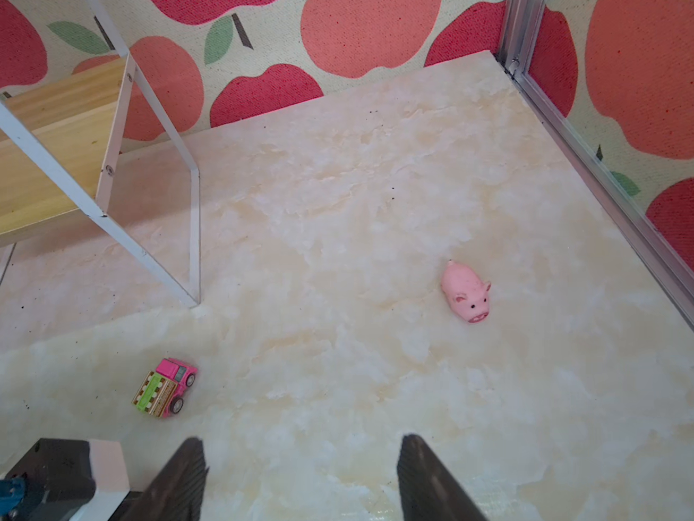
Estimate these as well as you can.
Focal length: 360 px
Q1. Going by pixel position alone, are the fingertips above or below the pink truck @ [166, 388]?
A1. In the image, the fingertips are below the pink truck @ [166, 388].

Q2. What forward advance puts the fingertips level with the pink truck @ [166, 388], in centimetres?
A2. The pink truck @ [166, 388] is 16.2 centimetres ahead.

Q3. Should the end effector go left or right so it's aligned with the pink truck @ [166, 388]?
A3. Left!

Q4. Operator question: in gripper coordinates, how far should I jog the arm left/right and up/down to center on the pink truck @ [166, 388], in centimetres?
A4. It's 11.2 centimetres left and 14.9 centimetres down in the gripper's frame.

